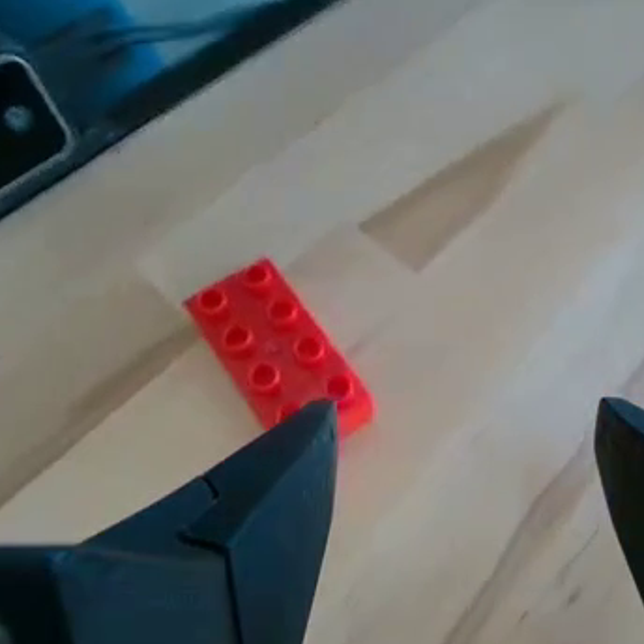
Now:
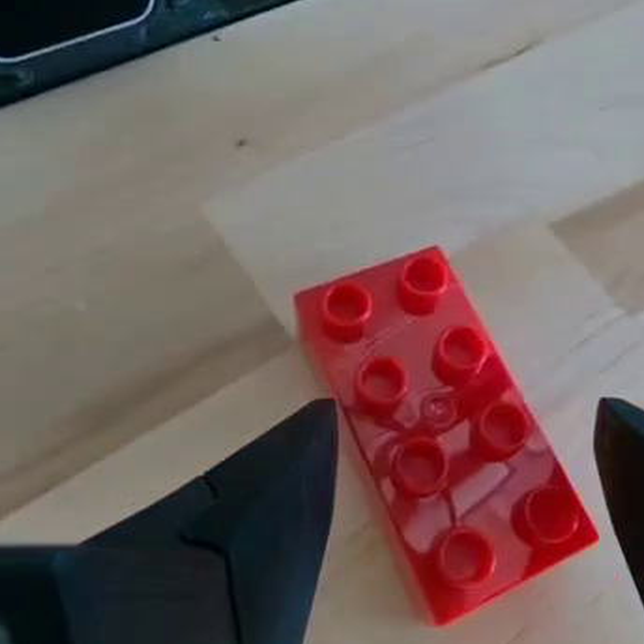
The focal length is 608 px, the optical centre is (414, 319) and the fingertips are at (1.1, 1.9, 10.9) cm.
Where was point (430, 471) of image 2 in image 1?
[269, 379]
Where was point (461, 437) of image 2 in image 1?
[285, 357]
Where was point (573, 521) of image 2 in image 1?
[350, 389]
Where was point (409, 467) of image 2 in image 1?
[257, 379]
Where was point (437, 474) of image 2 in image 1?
[273, 380]
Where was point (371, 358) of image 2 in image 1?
[230, 327]
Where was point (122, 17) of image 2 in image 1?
[53, 151]
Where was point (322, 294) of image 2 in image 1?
[197, 298]
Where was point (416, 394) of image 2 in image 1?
[258, 340]
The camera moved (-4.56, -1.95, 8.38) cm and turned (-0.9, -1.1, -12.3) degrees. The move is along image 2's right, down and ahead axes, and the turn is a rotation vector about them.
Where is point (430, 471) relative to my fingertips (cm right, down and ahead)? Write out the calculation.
In image 1: (269, 379)
Lens distortion: small
Corrected for the turn = (269, 379) rotated by (0.9, 1.1, 12.3) degrees = (273, 338)
Shift in x = 273 − 430 = -157 px
Pixels from centre = 273 − 414 = -141 px
Depth = (focal length × move right − pixels from centre × move ahead) ÷ shift = (608 × (-4.56) − (-141) × 8.38) ÷ (-157) = (-2772.48 − (-1181.58)) ÷ (-157) = -1590.9 ÷ (-157) = 10.1 cm
Right of the camera = (x − centre x) × depth ÷ focal length = (430 − 414) × 10.1 ÷ 608 = 0.3 cm
Down from the camera = (y − centre y) × depth ÷ focal length = (471 − 319) × 10.1 ÷ 608 = 2.5 cm
From the fingertips = (right, down, depth) − fingertips = (0.3, 2.5, 10.1) − (1.1, 1.9, 10.9) = (-0.8, 0.6, -0.8) cm
Is that point where the fingertips would close? yes
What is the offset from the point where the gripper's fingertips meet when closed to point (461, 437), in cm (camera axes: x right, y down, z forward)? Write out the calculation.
In image 1: (285, 357)
Lens distortion: small
Corrected for the turn = (285, 357) rotated by (0.9, 1.1, 12.3) degrees = (293, 320)
Shift in x = 293 − 461 = -168 px
Pixels from centre = 293 − 414 = -121 px
Depth = (focal length × move right − pixels from centre × move ahead) ÷ shift = (608 × (-4.56) − (-121) × 8.38) ÷ (-168) = (-2772.48 − (-1013.98)) ÷ (-168) = -1758.5 ÷ (-168) = 10.5 cm
Right of the camera = (x − centre x) × depth ÷ focal length = (461 − 414) × 10.5 ÷ 608 = 0.8 cm
Down from the camera = (y − centre y) × depth ÷ focal length = (437 − 319) × 10.5 ÷ 608 = 2.0 cm
From the fingertips = (right, down, depth) − fingertips = (0.8, 2.0, 10.5) − (1.1, 1.9, 10.9) = (-0.3, 0.1, -0.4) cm
Is that point where the fingertips would close? yes
